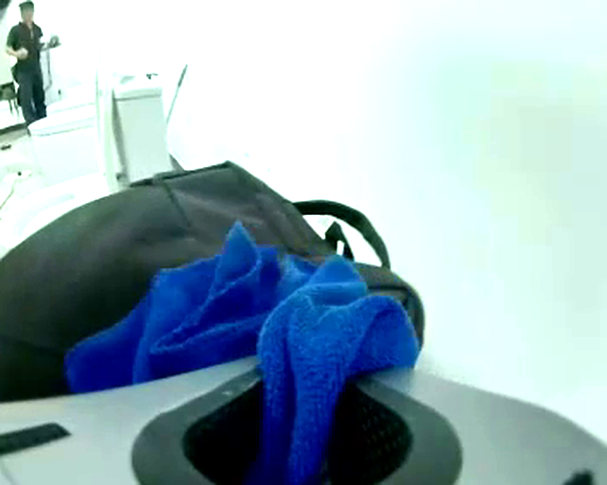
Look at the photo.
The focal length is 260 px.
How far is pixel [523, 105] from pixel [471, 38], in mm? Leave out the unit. 139
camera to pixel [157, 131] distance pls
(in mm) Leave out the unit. 596
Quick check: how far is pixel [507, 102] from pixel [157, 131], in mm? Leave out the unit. 767
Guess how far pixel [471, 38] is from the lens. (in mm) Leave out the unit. 310
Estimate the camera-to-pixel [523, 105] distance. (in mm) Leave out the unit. 299
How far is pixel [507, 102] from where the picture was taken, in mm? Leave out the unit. 313
